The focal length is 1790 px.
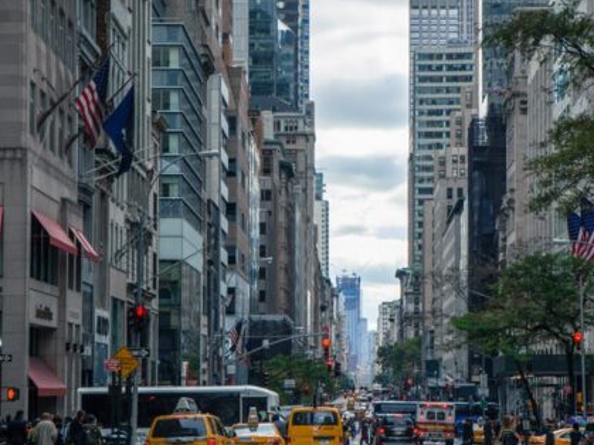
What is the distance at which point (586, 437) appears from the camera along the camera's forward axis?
51.8 meters

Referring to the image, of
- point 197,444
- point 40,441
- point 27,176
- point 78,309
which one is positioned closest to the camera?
point 197,444

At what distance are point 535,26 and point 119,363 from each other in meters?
17.9

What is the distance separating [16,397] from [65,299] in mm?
17784

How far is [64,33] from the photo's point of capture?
7368cm

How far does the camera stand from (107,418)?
74180 millimetres

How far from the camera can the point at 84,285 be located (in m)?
79.3

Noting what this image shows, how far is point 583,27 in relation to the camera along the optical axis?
44.1m

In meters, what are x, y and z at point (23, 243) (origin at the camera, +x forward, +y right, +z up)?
(64.27, -9.77, -0.73)

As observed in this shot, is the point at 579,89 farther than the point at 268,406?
No

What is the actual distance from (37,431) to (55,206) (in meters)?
20.1

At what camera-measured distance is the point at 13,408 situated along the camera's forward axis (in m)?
63.9

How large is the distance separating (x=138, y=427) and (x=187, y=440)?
3080 centimetres

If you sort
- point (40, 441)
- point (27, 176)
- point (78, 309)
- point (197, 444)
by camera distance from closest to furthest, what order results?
point (197, 444) → point (40, 441) → point (27, 176) → point (78, 309)

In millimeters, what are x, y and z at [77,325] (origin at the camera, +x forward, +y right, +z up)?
(76367, -9321, -4360)

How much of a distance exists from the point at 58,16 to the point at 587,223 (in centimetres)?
2283

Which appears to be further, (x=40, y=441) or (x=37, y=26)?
(x=37, y=26)

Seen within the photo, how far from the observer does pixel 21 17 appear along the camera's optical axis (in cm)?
6410

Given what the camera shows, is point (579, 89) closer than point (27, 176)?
Yes

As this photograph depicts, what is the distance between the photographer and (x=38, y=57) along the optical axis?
67013 millimetres

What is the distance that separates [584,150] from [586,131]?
0.79 m

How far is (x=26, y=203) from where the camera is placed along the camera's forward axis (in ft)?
211

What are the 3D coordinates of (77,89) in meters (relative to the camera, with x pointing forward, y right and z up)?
(77.14, -9.43, 5.69)
